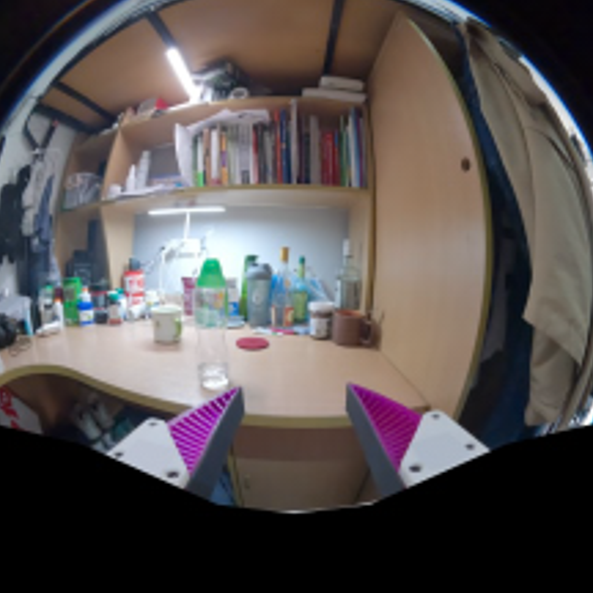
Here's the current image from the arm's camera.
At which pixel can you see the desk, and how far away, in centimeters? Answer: (289, 374), 48 centimeters
